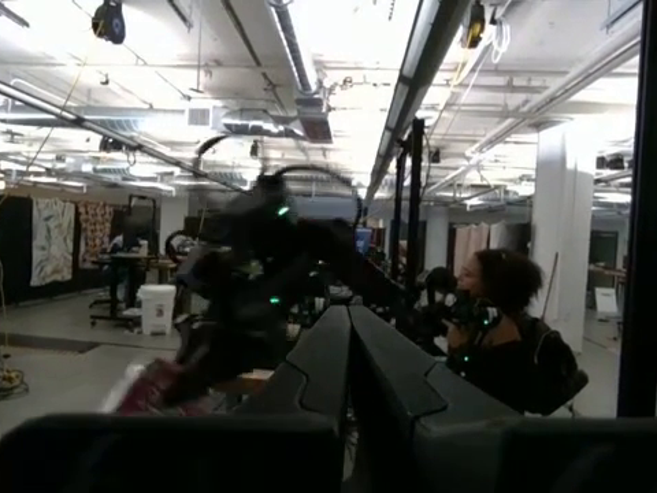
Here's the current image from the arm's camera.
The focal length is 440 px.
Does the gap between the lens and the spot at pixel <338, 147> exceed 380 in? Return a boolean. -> False
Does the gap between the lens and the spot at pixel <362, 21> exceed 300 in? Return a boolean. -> False
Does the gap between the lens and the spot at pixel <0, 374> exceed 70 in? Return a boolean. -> True
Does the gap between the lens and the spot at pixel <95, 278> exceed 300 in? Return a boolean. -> False
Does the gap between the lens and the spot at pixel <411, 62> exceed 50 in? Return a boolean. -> True
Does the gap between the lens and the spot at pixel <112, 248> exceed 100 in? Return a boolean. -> True
